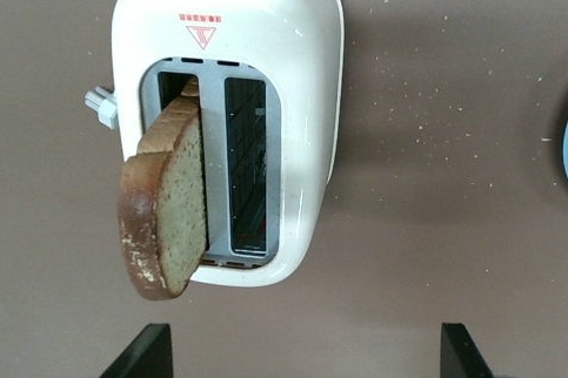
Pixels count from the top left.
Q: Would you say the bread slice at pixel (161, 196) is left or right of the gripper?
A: left
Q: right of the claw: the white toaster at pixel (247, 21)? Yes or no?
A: No.
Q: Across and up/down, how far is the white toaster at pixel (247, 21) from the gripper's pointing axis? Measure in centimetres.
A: left by 4, then up by 13
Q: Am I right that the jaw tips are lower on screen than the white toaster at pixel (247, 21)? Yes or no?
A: Yes.
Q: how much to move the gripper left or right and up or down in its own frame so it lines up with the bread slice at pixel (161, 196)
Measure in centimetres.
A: left by 8, then up by 4
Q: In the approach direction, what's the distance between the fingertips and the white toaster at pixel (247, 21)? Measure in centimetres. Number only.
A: 10
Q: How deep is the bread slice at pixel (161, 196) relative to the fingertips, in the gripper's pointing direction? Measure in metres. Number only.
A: 0.07
